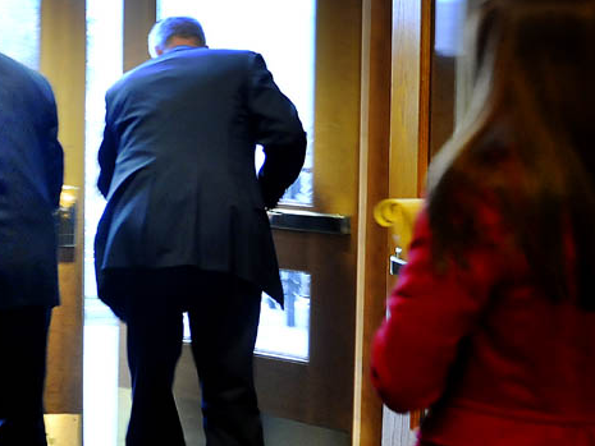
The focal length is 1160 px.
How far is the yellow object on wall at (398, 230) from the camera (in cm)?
199.9
